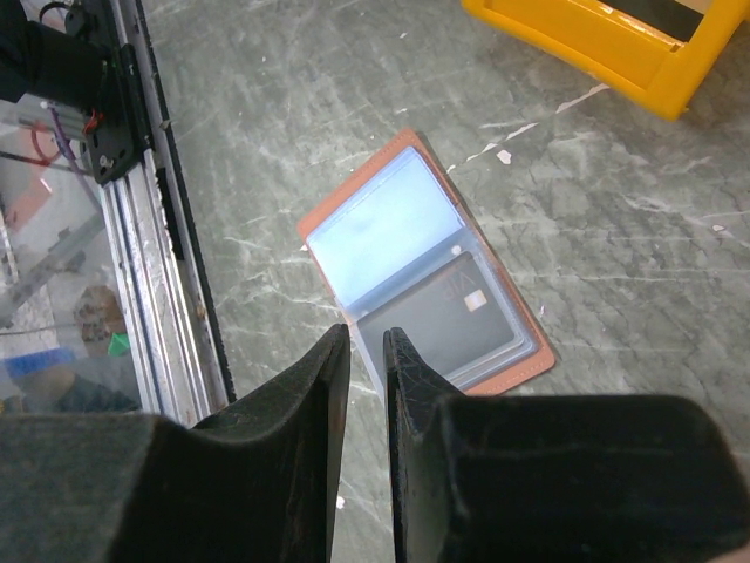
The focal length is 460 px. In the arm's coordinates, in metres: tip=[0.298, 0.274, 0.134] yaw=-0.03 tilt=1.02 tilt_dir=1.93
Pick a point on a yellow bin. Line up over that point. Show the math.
Yellow bin: at (658, 69)
Going straight down, the gripper lands at: (488, 314)
Offset right in the picture: about 0.079 m
Offset up in the picture: about 0.099 m
Picture right, in the arm's axes = (cos(yaw), sin(yaw)) = (cos(-0.03), sin(-0.03)) = (1.000, -0.030)
Picture up, in the arm's axes = (-sin(yaw), cos(yaw)) = (0.030, 1.000)
Move = offset right * picture right + offset up * picture up = 0.079 * (1.000, -0.030) + 0.099 * (0.030, 1.000) = (0.082, 0.097) m
New position = tip + move = (0.298, 0.274) + (0.082, 0.097) = (0.380, 0.371) m
Length of the move = sqrt(0.082^2 + 0.097^2) = 0.127 m
Lined up before moving (within 0.02 m)? 0.127 >= 0.02, so no
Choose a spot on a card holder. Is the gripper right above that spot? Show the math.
Card holder: at (404, 260)
Going straight down, the gripper lands at: (488, 314)
Offset right in the picture: about -0.052 m
Offset up in the picture: about 0.029 m
Picture right, in the arm's axes = (cos(yaw), sin(yaw)) = (cos(-0.03), sin(-0.03)) = (1.000, -0.030)
Picture up, in the arm's axes = (-sin(yaw), cos(yaw)) = (0.030, 1.000)
Move = offset right * picture right + offset up * picture up = -0.052 * (1.000, -0.030) + 0.029 * (0.030, 1.000) = (-0.051, 0.031) m
New position = tip + move = (0.298, 0.274) + (-0.051, 0.031) = (0.247, 0.305) m
Length of the move = sqrt((-0.051)^2 + 0.031^2) = 0.060 m
Lined up (within 0.02 m)? 0.060 >= 0.02, so no
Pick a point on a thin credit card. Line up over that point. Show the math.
Thin credit card: at (451, 317)
Going straight down, the gripper lands at: (488, 314)
Offset right in the picture: about -0.021 m
Offset up in the picture: about -0.003 m
Picture right, in the arm's axes = (cos(yaw), sin(yaw)) = (cos(-0.03), sin(-0.03)) = (1.000, -0.030)
Picture up, in the arm's axes = (-sin(yaw), cos(yaw)) = (0.030, 1.000)
Move = offset right * picture right + offset up * picture up = -0.021 * (1.000, -0.030) + (-0.003) * (0.030, 1.000) = (-0.021, -0.002) m
New position = tip + move = (0.298, 0.274) + (-0.021, -0.002) = (0.277, 0.272) m
Length of the move = sqrt((-0.021)^2 + (-0.002)^2) = 0.021 m
Lined up before moving (within 0.02 m)? 0.021 >= 0.02, so no
